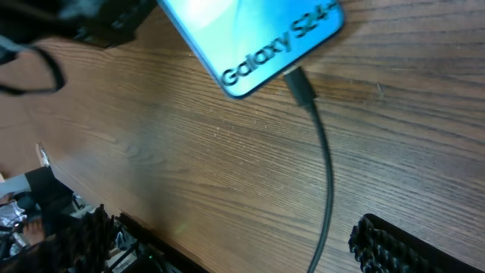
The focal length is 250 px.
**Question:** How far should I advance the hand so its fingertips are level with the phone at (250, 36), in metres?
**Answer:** About 0.067 m

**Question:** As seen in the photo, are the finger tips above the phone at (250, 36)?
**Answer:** No

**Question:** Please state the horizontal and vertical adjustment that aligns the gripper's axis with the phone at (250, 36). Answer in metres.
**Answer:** 0.005 m to the right / 0.065 m up

